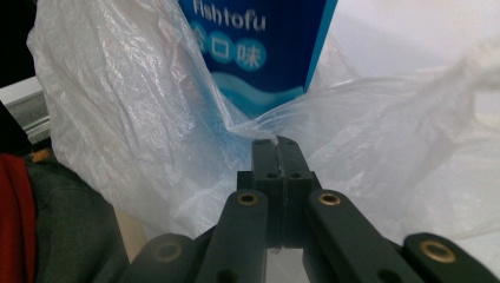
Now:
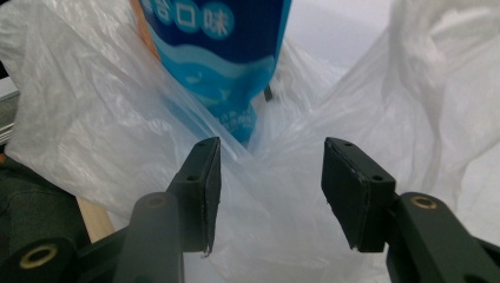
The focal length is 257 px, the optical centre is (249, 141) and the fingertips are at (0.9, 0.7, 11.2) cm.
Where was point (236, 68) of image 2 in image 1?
[266, 96]
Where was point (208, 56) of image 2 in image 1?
[239, 83]
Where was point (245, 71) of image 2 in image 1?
[275, 99]
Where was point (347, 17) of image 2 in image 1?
[381, 27]
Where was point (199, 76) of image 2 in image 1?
[230, 99]
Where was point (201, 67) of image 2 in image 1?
[231, 93]
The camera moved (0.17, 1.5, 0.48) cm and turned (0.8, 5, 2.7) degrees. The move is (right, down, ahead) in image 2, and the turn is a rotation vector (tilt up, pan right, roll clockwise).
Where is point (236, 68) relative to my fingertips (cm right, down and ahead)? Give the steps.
Match in image 1: (266, 96)
Lens distortion: small
Without the rotation = (266, 96) rotated by (-0.8, -5, -2.7) degrees = (241, 100)
Disparity in y = 100 - 68 = 32 px
Pixels from centre = 100 - 141 = -41 px
Depth = (focal length * move down - pixels from centre * move ahead) / disparity = (257 * 1.5 - (-41) * 0.48) / 32 = (385.5 - (-19.68)) / 32 = 405.18 / 32 = 12.7 cm
Right of the camera = (x - centre x) * depth / focal length = (236 - 249) * 12.7 / 257 = -0.6 cm
Down from the camera = (y - centre y) * depth / focal length = (68 - 141) * 12.7 / 257 = -3.6 cm
From the fingertips = (right, down, depth) - fingertips = (-0.6, -3.6, 12.7) - (0.9, 0.7, 11.2) = (-1.5, -4.3, 1.5) cm
Is that point where the fingertips would close? no
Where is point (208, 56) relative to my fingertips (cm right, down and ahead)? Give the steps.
Match in image 1: (239, 83)
Lens distortion: small
Without the rotation = (239, 83) rotated by (-0.8, -5, -2.7) degrees = (214, 87)
Disparity in y = 87 - 56 = 31 px
Pixels from centre = 87 - 141 = -54 px
Depth = (focal length * move down - pixels from centre * move ahead) / disparity = (257 * 1.5 - (-54) * 0.48) / 31 = (385.5 - (-25.92)) / 31 = 411.42 / 31 = 13.3 cm
Right of the camera = (x - centre x) * depth / focal length = (208 - 249) * 13.3 / 257 = -2.1 cm
Down from the camera = (y - centre y) * depth / focal length = (56 - 141) * 13.3 / 257 = -4.4 cm
From the fingertips = (right, down, depth) - fingertips = (-2.1, -4.4, 13.3) - (0.9, 0.7, 11.2) = (-3.0, -5.1, 2.1) cm
Is that point where the fingertips would close? no
